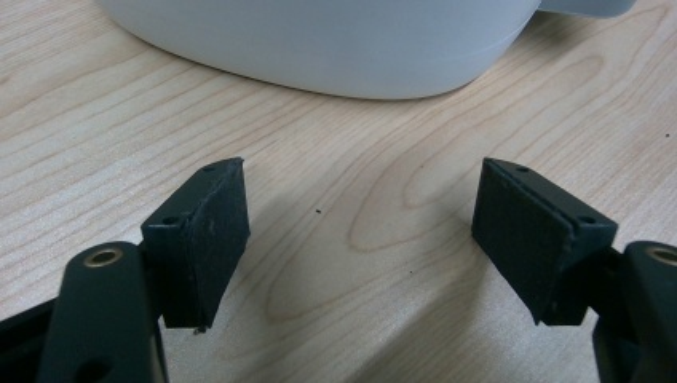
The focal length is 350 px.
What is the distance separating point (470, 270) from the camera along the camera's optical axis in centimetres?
10.2

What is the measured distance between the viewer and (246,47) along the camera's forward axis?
11.4 cm

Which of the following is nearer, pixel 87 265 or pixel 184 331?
pixel 87 265

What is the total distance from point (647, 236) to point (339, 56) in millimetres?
110

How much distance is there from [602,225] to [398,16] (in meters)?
0.070

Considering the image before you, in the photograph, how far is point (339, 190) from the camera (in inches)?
4.42

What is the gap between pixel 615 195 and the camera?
0.112 metres

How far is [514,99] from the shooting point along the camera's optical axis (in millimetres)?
129

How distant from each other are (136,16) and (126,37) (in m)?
0.023

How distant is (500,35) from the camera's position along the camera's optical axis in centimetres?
10.8

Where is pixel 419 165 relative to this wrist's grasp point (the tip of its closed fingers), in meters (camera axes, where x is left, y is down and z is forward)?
(-0.017, -0.011, 0.005)

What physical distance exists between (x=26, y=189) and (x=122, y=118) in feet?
0.120

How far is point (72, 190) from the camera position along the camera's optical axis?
111 millimetres

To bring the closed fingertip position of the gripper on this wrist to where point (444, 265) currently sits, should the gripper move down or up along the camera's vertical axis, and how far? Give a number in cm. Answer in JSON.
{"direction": "down", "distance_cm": 2.0}

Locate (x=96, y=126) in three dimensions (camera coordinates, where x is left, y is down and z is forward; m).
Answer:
(0.086, -0.023, 0.122)

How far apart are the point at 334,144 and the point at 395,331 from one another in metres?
0.062

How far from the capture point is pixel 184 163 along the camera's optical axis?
11.6cm

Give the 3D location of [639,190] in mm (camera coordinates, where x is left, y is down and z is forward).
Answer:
(-99, 0, 113)

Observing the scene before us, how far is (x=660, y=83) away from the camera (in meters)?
0.133

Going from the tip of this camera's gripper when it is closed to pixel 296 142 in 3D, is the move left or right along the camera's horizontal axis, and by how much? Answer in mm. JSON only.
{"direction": "left", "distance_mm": 25}

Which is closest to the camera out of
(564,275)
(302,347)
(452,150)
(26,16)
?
(564,275)

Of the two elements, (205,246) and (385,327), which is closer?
(205,246)

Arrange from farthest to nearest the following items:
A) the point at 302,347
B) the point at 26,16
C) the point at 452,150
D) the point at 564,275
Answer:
the point at 26,16
the point at 452,150
the point at 302,347
the point at 564,275

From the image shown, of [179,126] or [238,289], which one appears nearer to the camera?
[238,289]

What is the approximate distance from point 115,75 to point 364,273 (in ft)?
0.392

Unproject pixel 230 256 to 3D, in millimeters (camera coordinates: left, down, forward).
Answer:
(26, 16, 84)

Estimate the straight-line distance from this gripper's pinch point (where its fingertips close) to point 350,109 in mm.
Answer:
36
